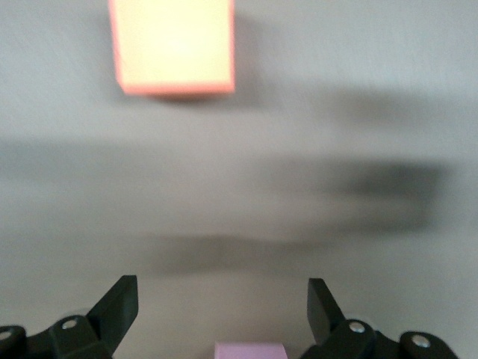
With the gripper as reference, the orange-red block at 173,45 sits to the left.
